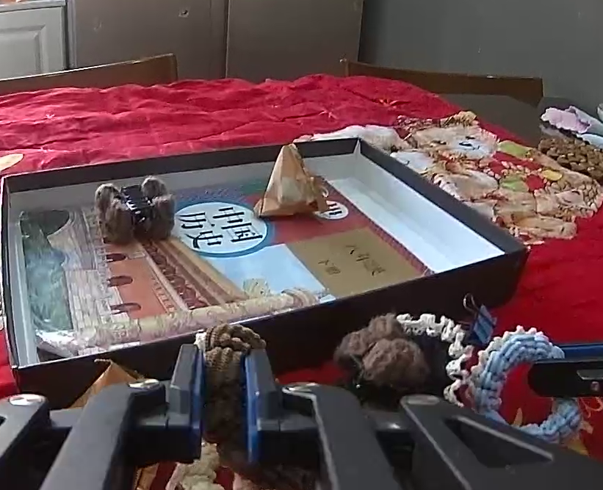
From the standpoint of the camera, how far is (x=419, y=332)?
0.847ft

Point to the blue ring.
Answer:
(518, 378)

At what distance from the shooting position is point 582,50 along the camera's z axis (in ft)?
3.51

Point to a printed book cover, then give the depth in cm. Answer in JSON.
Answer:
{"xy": [250, 253], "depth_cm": 38.0}

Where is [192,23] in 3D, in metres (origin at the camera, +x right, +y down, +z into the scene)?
(-0.305, -0.647, 1.484)

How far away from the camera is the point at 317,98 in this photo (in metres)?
0.75

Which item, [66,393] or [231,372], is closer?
[231,372]

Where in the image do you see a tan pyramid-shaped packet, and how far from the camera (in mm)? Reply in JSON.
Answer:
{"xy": [291, 184], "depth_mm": 417}

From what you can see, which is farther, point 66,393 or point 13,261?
point 13,261

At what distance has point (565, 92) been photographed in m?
1.14

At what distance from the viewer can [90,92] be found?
650 mm

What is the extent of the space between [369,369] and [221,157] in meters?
0.27

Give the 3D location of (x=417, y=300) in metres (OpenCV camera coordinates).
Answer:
(0.068, 0.032, 0.313)

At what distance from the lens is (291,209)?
426 millimetres

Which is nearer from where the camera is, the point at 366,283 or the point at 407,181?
the point at 366,283

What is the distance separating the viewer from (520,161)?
2.056 ft

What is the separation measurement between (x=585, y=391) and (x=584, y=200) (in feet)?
1.26

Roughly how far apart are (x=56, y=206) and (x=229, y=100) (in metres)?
0.36

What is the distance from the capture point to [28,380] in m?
0.21

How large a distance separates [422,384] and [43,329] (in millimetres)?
203

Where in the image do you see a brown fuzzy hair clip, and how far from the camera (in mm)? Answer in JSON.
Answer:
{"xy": [134, 209], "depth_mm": 359}
